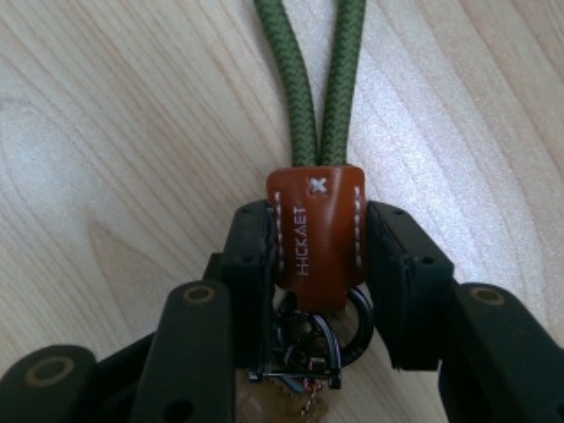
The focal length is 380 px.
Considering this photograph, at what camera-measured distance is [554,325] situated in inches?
4.41

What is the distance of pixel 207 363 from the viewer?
0.054 metres

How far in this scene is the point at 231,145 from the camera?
0.355 ft

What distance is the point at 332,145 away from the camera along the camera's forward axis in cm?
8.6

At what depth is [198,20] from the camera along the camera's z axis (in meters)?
0.105

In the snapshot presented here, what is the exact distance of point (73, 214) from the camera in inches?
4.40

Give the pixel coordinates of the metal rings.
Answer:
(323,339)

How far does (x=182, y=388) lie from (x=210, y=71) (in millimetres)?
84

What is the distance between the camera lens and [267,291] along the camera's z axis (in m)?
0.079

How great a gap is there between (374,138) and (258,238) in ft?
0.165

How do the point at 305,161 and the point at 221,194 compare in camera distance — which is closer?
the point at 305,161

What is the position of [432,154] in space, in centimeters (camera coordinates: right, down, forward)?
(4.2, -1.6, 10.7)

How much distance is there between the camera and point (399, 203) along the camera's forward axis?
0.358 feet

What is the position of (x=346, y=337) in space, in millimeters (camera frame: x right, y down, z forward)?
(19, 37, 113)

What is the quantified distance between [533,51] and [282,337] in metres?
0.101

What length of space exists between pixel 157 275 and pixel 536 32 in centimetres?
12.6
